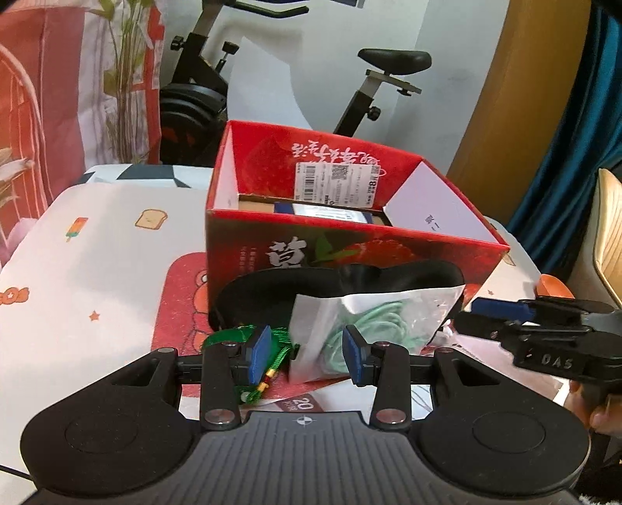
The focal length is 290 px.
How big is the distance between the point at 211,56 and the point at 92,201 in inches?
28.21

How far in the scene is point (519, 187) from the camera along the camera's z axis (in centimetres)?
74.0

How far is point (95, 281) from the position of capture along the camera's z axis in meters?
0.256

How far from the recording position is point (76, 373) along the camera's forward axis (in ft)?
0.595

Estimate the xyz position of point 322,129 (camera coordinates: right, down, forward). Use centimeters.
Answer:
(6.7, -55.0, 112.1)

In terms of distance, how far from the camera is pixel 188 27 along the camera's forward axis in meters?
0.623

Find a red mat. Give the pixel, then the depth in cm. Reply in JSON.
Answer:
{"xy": [183, 303], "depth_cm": 27.0}

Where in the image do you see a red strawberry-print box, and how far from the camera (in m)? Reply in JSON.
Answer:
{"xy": [389, 253], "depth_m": 0.229}

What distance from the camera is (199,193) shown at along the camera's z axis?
419 millimetres

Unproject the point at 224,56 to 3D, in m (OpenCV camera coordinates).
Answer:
(-0.261, -0.657, 0.731)

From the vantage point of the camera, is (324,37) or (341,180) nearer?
(341,180)

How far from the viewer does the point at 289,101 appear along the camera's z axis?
3.049 feet

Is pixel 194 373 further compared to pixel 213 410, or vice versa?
pixel 194 373

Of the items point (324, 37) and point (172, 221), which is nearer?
point (172, 221)

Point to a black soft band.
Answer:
[350, 284]

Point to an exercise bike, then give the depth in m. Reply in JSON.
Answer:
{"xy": [356, 115], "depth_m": 0.867}

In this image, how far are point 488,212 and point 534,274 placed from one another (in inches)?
15.09

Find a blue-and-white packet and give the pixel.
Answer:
[331, 210]

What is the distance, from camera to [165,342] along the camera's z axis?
234 millimetres

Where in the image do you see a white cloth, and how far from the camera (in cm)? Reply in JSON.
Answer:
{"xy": [97, 253], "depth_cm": 28.4}

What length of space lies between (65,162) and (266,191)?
1.166ft

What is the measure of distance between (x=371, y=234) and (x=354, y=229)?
0.051 feet

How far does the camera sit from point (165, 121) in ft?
2.558
